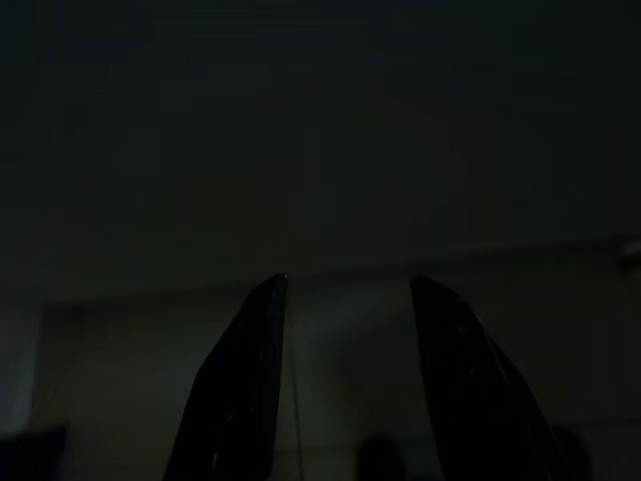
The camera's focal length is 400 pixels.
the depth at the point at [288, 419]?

641 mm

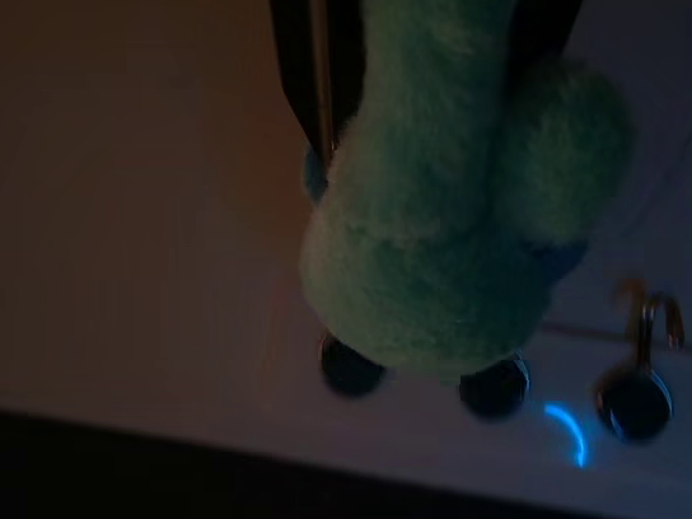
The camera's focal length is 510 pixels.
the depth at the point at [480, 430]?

190 mm

